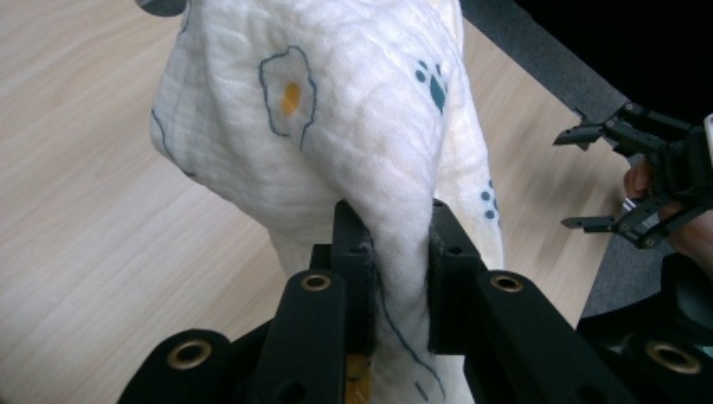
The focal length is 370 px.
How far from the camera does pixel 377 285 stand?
87 millimetres

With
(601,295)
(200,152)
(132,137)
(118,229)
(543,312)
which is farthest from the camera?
(601,295)

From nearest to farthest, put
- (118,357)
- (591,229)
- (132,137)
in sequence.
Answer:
1. (118,357)
2. (132,137)
3. (591,229)

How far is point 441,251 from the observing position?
0.254 feet

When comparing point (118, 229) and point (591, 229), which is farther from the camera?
point (591, 229)

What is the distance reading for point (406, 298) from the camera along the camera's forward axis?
84 mm

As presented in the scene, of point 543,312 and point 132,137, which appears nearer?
point 543,312

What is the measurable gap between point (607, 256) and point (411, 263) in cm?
149.0

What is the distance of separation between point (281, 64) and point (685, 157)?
0.39m

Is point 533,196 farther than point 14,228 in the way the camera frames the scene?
Yes

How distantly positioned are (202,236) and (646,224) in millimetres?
391

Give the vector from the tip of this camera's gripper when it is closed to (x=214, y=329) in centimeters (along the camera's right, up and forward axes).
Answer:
(-11.7, -8.8, 16.1)

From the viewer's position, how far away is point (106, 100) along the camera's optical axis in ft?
0.98

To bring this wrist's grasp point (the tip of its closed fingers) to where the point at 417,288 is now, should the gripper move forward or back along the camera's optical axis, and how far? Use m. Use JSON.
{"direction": "back", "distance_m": 0.029}

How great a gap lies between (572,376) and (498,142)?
1.301 ft

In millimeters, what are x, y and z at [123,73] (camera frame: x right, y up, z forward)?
(-200, 111, 310)

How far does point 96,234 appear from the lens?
270 millimetres

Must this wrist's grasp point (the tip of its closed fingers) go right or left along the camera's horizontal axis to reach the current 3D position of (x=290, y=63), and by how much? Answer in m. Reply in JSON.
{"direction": "left", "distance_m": 0.025}

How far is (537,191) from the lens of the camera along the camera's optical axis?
1.332ft

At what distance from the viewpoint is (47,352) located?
0.24 m

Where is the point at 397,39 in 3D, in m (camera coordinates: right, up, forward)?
(0.010, 0.039, 0.087)

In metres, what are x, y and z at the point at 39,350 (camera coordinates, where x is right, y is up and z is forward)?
(-0.211, -0.099, 0.241)

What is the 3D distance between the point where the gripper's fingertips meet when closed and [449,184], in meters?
0.02

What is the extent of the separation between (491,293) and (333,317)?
0.100 ft

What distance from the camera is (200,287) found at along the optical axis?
11.02 inches

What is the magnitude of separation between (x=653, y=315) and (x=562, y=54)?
1.29 m

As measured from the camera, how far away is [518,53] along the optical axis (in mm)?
1386
